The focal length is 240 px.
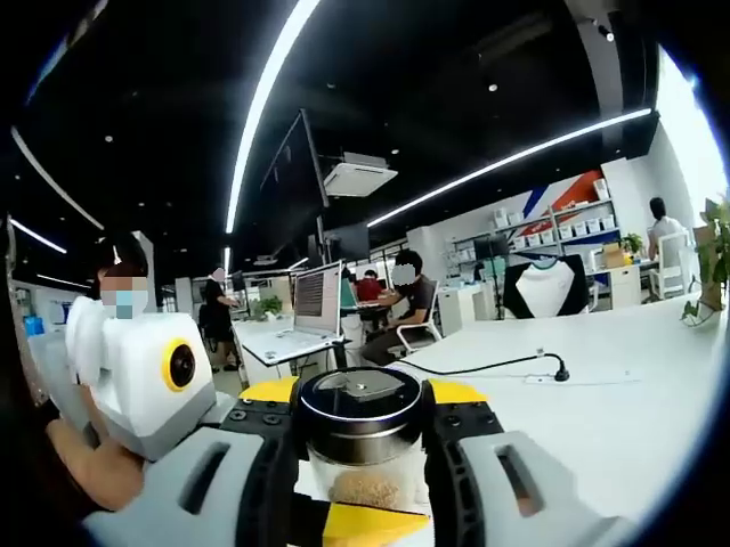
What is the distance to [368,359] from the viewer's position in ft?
6.683

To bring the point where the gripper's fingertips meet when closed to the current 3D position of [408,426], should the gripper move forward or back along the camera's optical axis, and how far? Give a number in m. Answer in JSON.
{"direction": "back", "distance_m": 0.042}

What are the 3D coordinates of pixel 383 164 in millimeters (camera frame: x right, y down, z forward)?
(318, -1533, 3158)

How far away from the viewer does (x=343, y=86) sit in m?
1.906

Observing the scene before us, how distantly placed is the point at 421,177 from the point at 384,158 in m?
0.994

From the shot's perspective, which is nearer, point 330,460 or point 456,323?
point 330,460

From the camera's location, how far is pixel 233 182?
2.697 meters

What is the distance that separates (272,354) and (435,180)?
14.529ft

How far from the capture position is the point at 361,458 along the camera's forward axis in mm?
80

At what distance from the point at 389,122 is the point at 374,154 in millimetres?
706

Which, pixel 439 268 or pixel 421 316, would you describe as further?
pixel 439 268

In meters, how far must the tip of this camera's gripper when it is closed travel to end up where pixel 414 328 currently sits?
2.016

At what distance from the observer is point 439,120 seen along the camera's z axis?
254.3 centimetres

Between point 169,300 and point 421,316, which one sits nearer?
point 421,316

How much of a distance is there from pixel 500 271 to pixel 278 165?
3887 mm

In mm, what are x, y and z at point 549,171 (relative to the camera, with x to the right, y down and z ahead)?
(4043, -2181, 3648)

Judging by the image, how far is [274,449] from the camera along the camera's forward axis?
54 mm

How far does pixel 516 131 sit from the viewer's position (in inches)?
102.39

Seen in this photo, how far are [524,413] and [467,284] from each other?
155.56 inches

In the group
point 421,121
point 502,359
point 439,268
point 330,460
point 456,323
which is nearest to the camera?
point 330,460

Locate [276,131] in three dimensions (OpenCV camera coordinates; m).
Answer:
(-1.026, -1.711, 2.420)

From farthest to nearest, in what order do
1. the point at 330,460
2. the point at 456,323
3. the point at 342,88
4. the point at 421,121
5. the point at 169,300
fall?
the point at 169,300, the point at 456,323, the point at 421,121, the point at 342,88, the point at 330,460

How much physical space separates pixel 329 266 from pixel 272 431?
77.5 centimetres

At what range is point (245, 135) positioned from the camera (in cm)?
185.7

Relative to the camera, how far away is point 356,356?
2.121 metres

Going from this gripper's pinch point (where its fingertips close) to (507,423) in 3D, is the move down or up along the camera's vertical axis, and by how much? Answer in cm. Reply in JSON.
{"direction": "down", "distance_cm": 20.3}

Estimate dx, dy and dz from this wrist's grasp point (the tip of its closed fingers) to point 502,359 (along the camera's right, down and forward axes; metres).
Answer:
(0.397, 0.197, 0.449)
